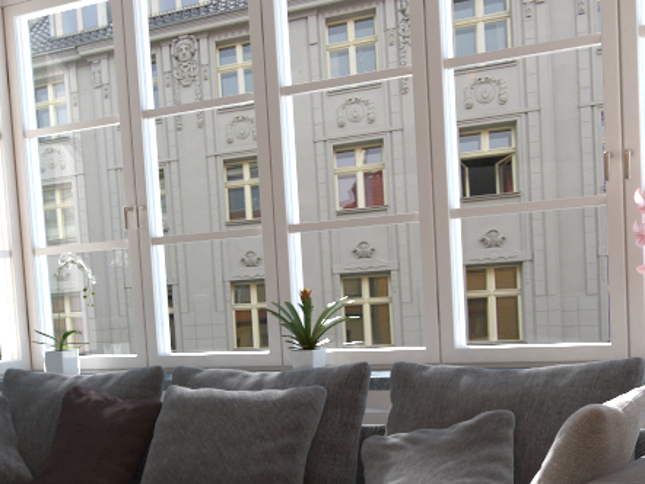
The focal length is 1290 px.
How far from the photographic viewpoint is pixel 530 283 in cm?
6092

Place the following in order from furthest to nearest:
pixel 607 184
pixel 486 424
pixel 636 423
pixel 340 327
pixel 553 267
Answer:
1. pixel 340 327
2. pixel 553 267
3. pixel 607 184
4. pixel 486 424
5. pixel 636 423

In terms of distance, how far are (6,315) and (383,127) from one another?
27.4 metres

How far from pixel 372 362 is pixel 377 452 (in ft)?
3.19

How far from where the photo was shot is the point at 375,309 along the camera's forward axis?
6442cm

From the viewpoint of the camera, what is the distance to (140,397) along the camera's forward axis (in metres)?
4.75

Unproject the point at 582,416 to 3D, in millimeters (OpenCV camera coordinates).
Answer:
(623, 422, 3158)

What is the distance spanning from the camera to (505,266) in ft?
202

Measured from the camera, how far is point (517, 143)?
2421 inches

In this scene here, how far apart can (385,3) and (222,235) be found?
198 feet

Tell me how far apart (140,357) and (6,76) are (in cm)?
145

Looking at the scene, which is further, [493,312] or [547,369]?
[493,312]

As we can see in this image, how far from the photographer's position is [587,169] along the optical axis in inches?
2358

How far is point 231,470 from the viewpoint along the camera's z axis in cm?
423

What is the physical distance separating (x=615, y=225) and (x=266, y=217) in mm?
1386

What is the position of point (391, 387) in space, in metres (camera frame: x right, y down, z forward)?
(0.23, 0.48, 4.26)

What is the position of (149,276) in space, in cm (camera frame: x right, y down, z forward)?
(-74, 14, 550)

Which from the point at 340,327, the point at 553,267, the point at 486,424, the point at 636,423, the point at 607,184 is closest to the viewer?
the point at 636,423

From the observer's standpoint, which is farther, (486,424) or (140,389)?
(140,389)

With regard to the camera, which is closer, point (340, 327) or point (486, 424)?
point (486, 424)

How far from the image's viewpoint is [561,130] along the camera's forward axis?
60.6 metres

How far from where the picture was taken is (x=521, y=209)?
4.67m

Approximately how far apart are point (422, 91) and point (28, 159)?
20661 mm
